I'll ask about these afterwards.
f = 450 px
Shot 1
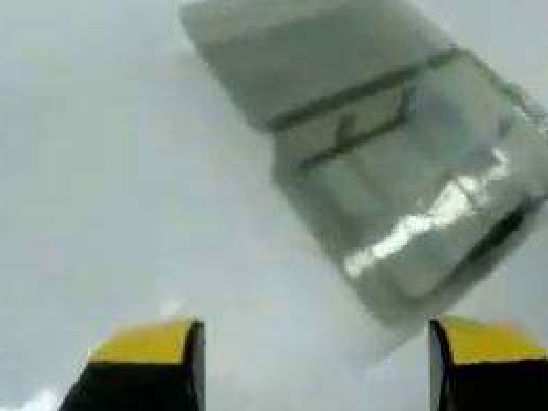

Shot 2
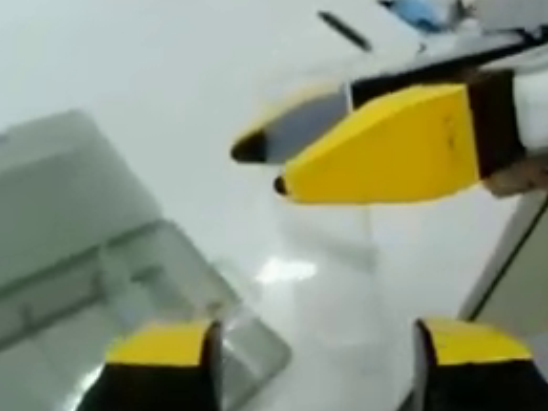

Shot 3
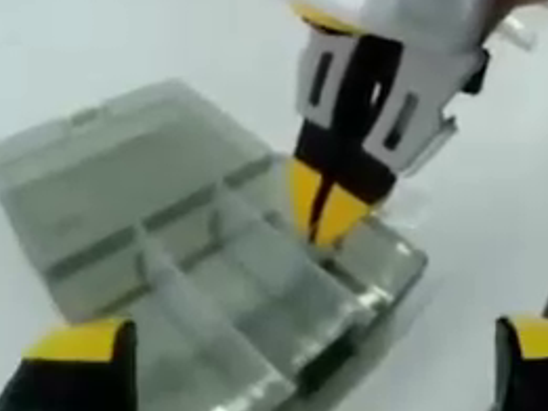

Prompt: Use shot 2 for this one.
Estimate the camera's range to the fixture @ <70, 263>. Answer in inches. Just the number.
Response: 9.3

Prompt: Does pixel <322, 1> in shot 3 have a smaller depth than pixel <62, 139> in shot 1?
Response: yes

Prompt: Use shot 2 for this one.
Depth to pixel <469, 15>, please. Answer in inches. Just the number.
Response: 42.6

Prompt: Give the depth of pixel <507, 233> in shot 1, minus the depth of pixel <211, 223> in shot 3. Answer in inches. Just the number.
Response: -1.8

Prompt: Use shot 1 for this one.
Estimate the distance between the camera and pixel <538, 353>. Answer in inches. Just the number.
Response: 3.2

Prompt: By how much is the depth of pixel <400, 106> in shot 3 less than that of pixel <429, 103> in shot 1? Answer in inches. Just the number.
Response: 5.1

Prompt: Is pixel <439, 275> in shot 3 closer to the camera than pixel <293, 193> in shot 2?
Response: no

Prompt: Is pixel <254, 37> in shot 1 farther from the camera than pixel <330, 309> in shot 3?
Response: yes

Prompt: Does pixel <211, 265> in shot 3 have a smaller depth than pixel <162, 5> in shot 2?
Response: yes

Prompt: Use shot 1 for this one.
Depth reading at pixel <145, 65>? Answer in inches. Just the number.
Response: 11.8

